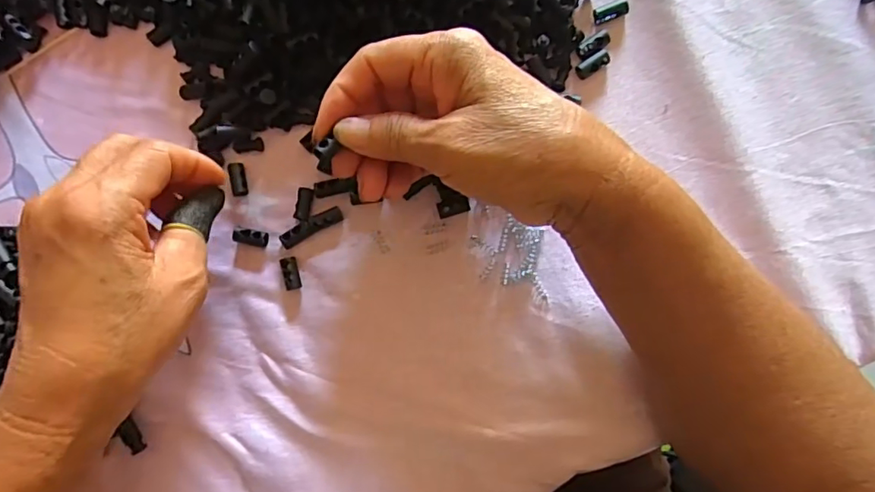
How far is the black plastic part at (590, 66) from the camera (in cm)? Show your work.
Edges: (576, 74), (609, 54)
Actual size: about 2.2 cm
Size in pixels = sqrt((609 - 576)^2 + (74 - 54)^2) = 39 px
Focal length: about 530 px
Distance from the camera = focal length * actual size / size in pixels = 530 * 2.2 / 39 = 29.9 cm
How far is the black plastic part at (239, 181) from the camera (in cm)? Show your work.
Edges: (234, 162), (241, 196)
Actual size: about 2.0 cm
Size in pixels = sqrt((241 - 234)^2 + (196 - 162)^2) = 35 px
Distance from the camera = focal length * actual size / size in pixels = 530 * 2.0 / 35 = 30.3 cm
